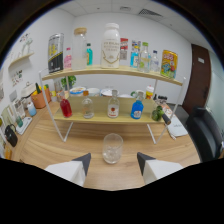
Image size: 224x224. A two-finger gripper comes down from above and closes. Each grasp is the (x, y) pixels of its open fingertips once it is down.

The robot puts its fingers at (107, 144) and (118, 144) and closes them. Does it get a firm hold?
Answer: No

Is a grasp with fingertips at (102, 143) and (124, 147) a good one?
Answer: Yes

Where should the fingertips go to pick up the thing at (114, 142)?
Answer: [[100, 144], [125, 146]]

